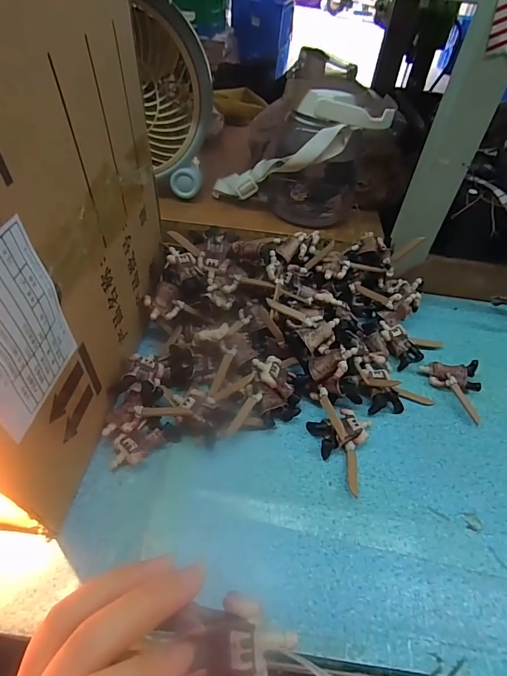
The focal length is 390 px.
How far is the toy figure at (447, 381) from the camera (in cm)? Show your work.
Endpoints: (476, 359), (476, 425)
Physical size ≈ 7.1 cm
Size in the image = 425 - 359 = 66 px
Depth = focal length · physical size / size in the image = 390 · 7.1 / 66 = 42.0 cm
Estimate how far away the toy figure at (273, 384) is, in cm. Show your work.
Endpoints: (272, 355), (284, 422)
Physical size ≈ 6.6 cm
Size in the image = √((284 - 272)² + (422 - 355)²) = 68 px
Depth = focal length · physical size / size in the image = 390 · 6.6 / 68 = 37.9 cm
